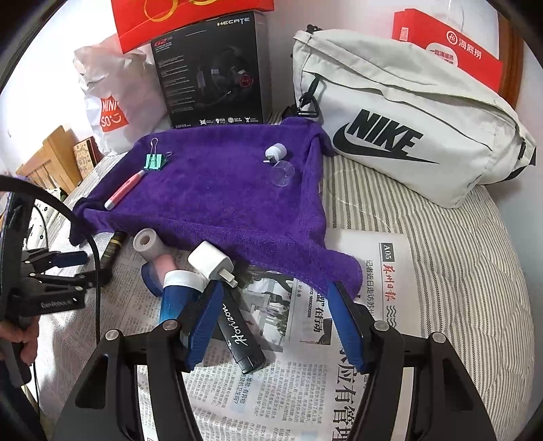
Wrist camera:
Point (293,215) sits 21.5 cm from the camera.
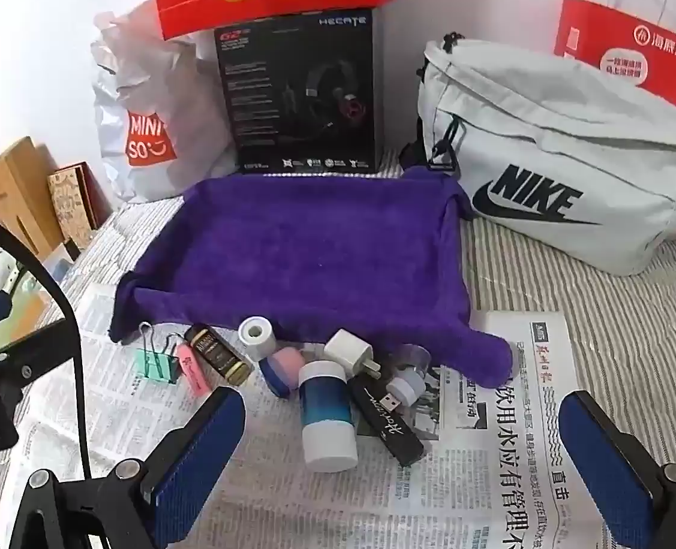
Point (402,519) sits 19.2 cm from the camera.
